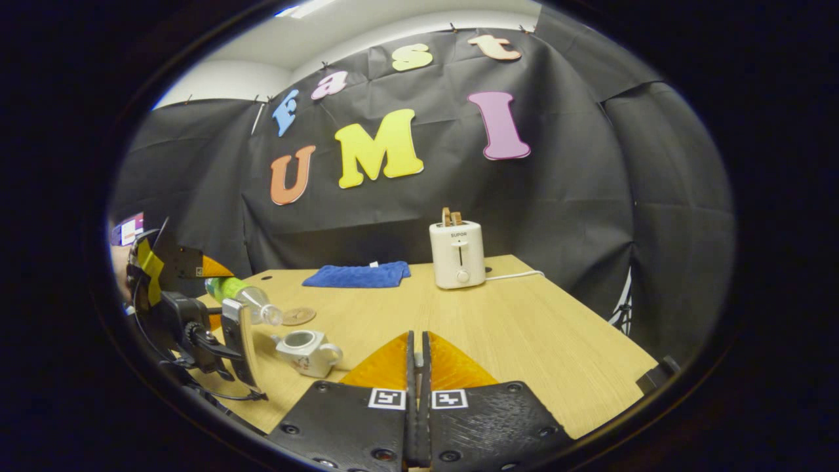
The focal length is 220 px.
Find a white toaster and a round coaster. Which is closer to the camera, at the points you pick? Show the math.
White toaster: pixel (455, 240), depth ≈ 49.7 cm
Round coaster: pixel (298, 315), depth ≈ 42.3 cm
Comparison: 42.3 < 49.7
Answer: round coaster
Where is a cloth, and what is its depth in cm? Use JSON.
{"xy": [348, 277], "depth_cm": 68.0}
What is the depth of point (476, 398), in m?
0.064
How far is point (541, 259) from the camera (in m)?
0.698
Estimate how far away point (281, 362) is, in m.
0.243
